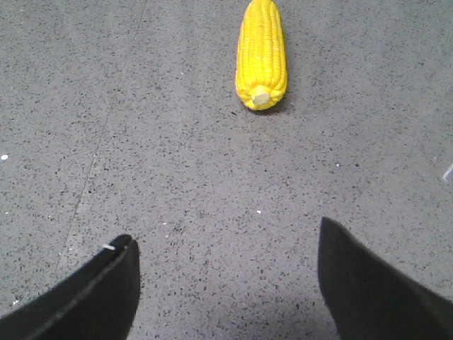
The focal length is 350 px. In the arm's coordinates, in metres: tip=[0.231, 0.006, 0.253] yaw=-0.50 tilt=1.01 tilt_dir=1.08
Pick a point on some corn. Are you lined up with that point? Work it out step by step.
Corn: pixel (262, 77)
Spot straight below the gripper: below the image
Gap right in the image ≈ 0.030 m
Gap up in the image ≈ 0.206 m
Image right, in the arm's axes = (cos(yaw), sin(yaw)) = (cos(-0.50), sin(-0.50)) = (0.878, -0.479)
Image up, in the arm's axes = (-sin(yaw), cos(yaw)) = (0.479, 0.878)
Move = gap right * image right + gap up * image up = 0.030 * (0.878, -0.479) + 0.206 * (0.479, 0.878) = (0.125, 0.166) m
Goal = tip + move = (0.231, 0.006) + (0.125, 0.166) = (0.356, 0.172) m
Length of the move = sqrt(0.125^2 + 0.166^2) = 0.208 m
Lined up (within 0.02 m)? 0.208 >= 0.02, so no
